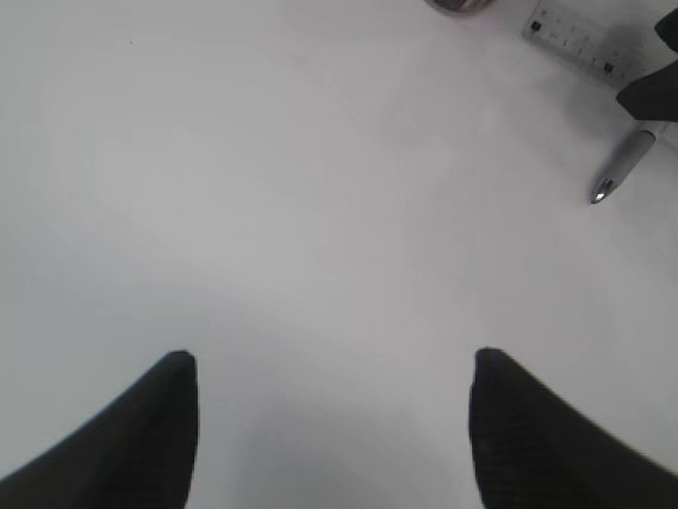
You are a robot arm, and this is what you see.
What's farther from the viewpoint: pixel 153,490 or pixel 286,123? pixel 286,123
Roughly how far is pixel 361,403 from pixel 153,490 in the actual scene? 22.5 centimetres
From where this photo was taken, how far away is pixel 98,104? 29.3 centimetres
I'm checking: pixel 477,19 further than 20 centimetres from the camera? yes
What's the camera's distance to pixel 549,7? 34.7 centimetres
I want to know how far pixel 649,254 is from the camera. 35.0 centimetres
